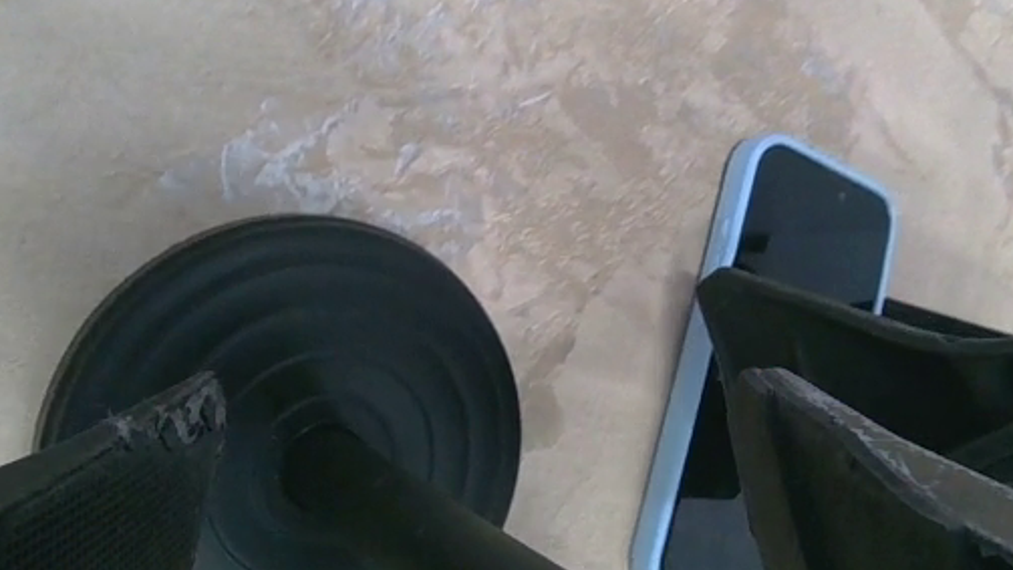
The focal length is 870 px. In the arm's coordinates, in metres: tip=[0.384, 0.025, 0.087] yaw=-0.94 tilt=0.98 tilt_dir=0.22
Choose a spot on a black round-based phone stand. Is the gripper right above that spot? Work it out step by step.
Black round-based phone stand: at (361, 337)
Going straight down, the gripper lands at: (359, 356)
Offset right in the image ≈ 0.000 m
Offset up in the image ≈ 0.005 m
Image right, in the arm's axes = (cos(yaw), sin(yaw)) = (cos(-0.94), sin(-0.94)) = (0.590, -0.808)
Image up, in the arm's axes = (-sin(yaw), cos(yaw)) = (0.808, 0.590)
Move = offset right × image right + offset up × image up = 0.000 × (0.590, -0.808) + 0.005 × (0.808, 0.590) = (0.004, 0.003) m
Target = tip + move = (0.384, 0.025) + (0.004, 0.003) = (0.388, 0.028) m
Distance to move = √(0.004² + 0.003²) = 0.005 m
Lined up (within 0.02 m)? 0.005 < 0.02, so yes
